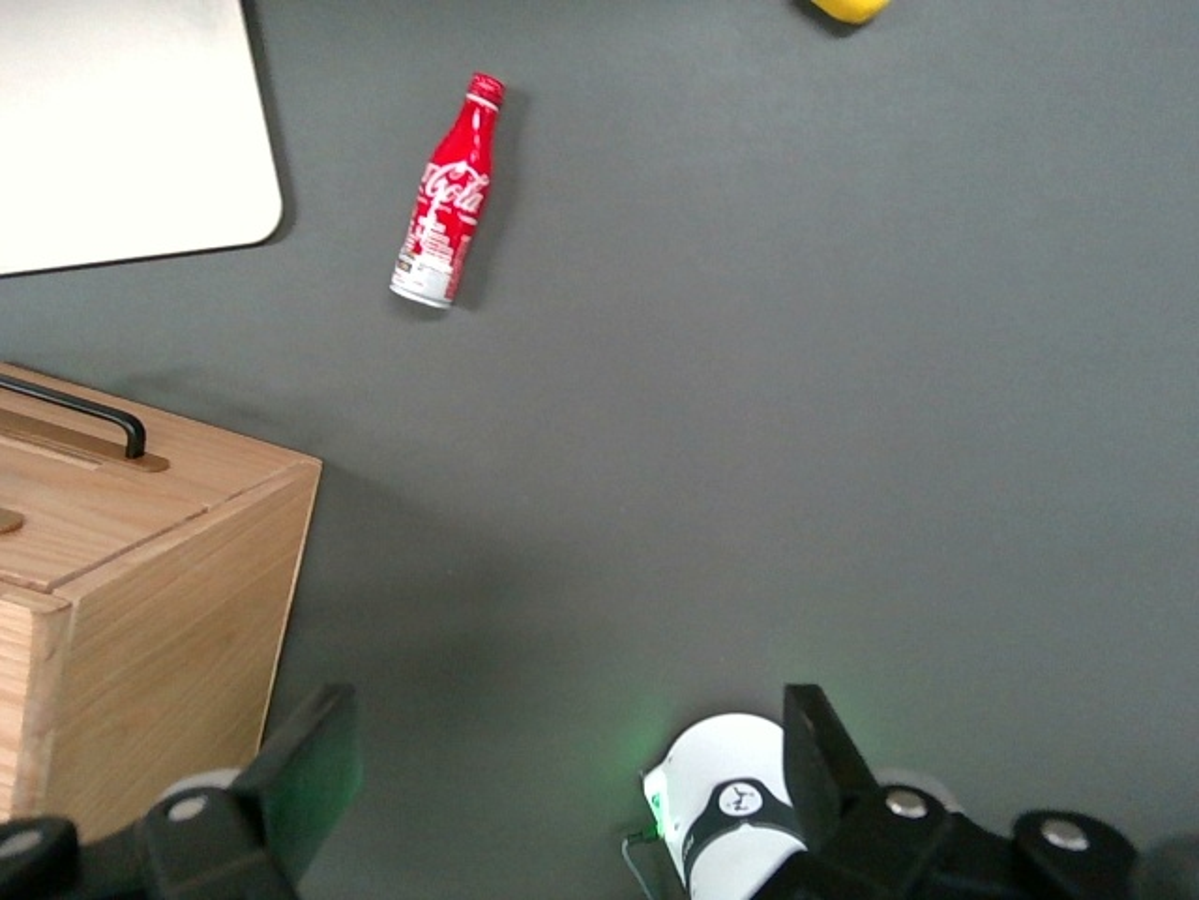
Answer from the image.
what length is the coke bottle
I need it in cm. 18.9 cm
Does the width of the coke bottle exceed 8.8 cm? no
